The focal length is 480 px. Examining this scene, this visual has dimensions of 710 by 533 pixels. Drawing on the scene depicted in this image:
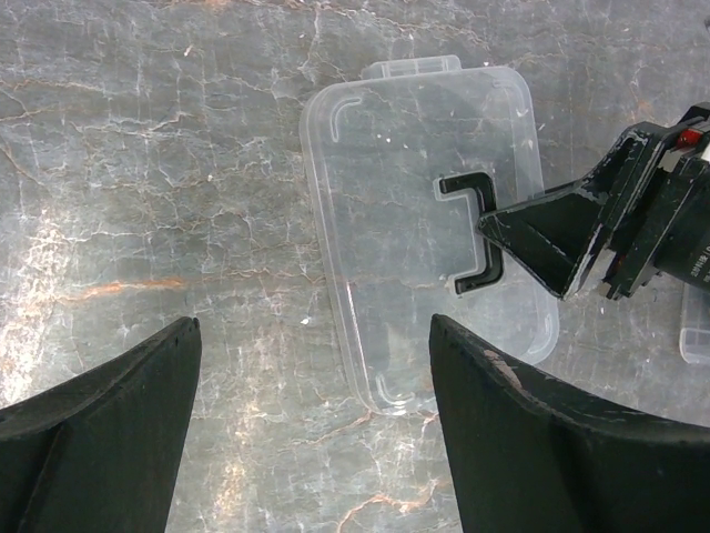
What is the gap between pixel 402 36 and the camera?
0.32 m

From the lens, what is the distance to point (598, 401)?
0.09m

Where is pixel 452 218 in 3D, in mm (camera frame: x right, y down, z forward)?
(69, -35, 351)

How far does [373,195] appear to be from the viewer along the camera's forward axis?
1.059 ft

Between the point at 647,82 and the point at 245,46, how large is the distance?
0.35 m

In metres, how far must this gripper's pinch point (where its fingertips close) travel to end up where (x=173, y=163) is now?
0.17

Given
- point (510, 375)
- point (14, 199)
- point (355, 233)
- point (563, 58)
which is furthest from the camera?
point (563, 58)

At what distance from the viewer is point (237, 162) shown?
283mm

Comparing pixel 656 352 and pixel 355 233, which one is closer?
pixel 355 233

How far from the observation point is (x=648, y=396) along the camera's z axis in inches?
18.04

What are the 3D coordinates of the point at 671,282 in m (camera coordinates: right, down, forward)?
(0.290, 0.015, 0.461)

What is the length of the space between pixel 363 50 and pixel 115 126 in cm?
16.2

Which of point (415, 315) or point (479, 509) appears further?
point (415, 315)

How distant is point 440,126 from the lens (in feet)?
1.12

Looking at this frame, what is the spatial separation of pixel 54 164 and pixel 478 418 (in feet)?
0.81

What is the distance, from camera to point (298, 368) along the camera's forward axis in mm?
308

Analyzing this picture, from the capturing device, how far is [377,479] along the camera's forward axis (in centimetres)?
33.9

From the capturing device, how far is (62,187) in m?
0.24

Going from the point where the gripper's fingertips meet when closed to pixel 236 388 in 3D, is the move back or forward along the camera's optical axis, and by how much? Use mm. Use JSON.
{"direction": "forward", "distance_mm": 142}

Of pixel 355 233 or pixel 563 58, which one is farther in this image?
pixel 563 58

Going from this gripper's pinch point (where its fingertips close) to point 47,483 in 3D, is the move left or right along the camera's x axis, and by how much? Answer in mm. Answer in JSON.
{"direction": "left", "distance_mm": 29}

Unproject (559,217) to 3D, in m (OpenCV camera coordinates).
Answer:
(0.116, -0.028, 0.283)

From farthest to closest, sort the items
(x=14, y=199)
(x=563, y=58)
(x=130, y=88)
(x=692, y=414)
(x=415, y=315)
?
(x=692, y=414) → (x=563, y=58) → (x=415, y=315) → (x=130, y=88) → (x=14, y=199)

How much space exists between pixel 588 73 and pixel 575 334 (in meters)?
0.21

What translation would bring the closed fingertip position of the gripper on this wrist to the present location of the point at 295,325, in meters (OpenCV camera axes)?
(-0.025, 0.019, 0.157)

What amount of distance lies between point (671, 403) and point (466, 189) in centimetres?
31.6

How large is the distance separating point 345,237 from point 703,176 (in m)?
0.19
